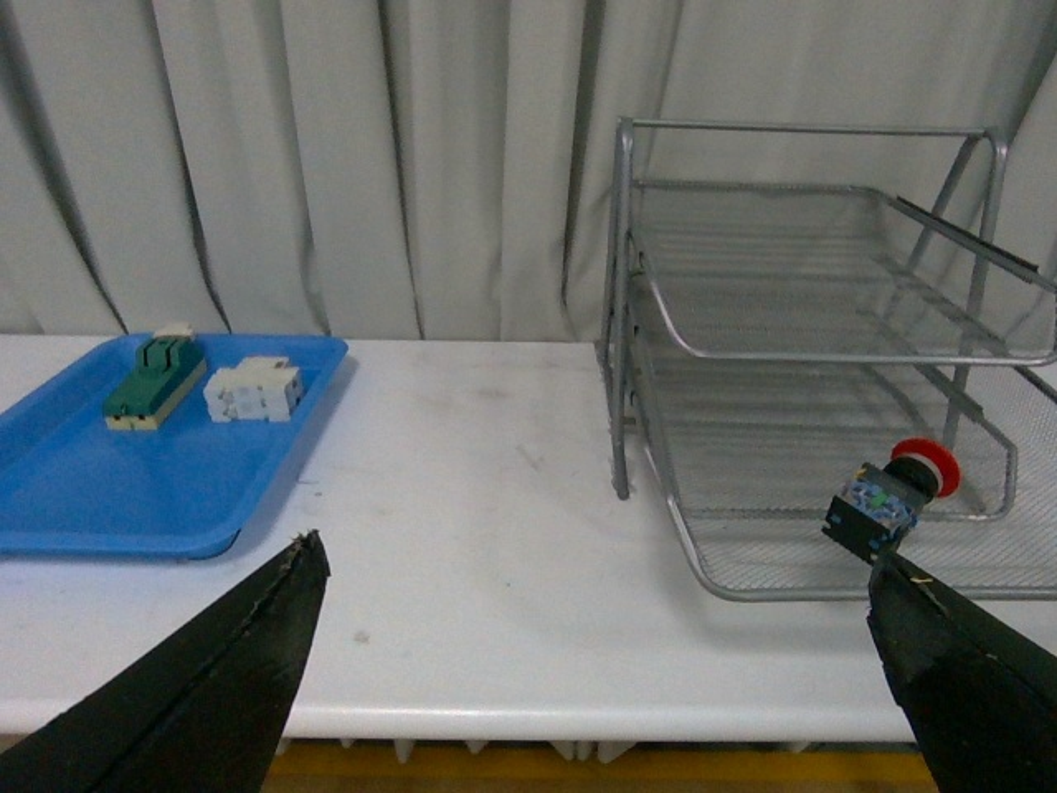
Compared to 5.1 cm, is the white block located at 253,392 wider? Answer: Yes.
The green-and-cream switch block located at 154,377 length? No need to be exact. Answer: 12 cm.
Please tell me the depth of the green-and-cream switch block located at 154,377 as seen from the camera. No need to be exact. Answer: 62 cm.
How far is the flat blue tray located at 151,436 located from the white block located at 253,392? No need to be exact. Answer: 10 cm.
